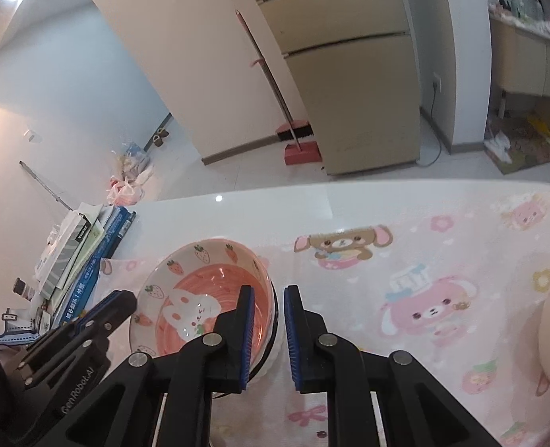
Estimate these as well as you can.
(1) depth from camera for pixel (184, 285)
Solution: Around 19.6 cm.
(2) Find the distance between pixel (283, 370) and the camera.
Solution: About 17.3 cm.
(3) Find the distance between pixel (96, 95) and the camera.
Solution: About 192.0 cm.
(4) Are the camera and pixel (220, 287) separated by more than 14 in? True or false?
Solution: false
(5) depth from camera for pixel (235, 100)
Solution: 139.4 cm.
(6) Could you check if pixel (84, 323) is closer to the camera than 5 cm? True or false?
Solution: false
